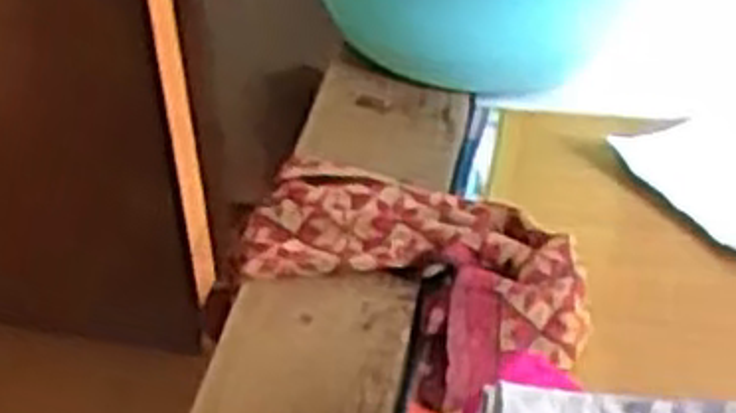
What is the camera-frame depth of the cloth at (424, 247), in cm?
98.3
